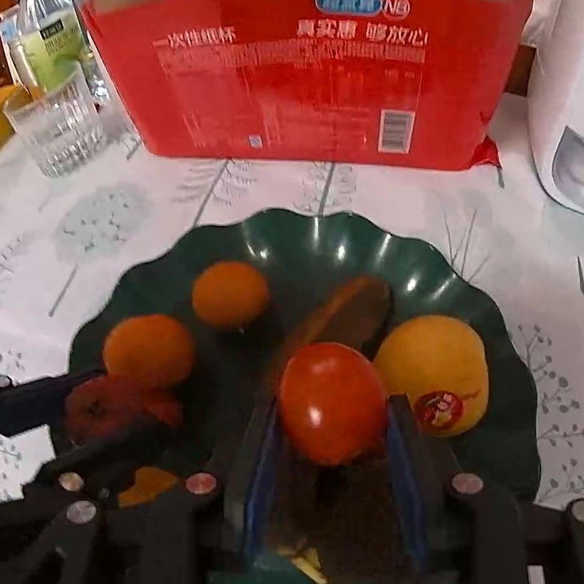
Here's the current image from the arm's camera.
Prompt: Give me the width of the tomato seen at (334, 402), please.
Response: That'd be about 3.1 cm.

